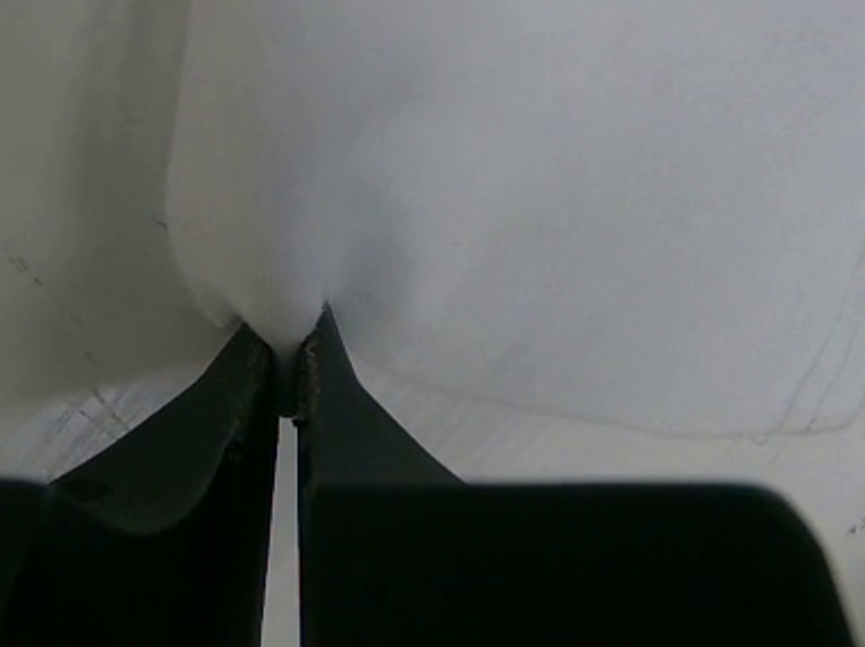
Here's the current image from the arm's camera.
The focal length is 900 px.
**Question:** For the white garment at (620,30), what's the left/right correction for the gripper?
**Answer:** Right by 56 millimetres

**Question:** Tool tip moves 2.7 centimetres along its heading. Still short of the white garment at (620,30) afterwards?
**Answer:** Yes

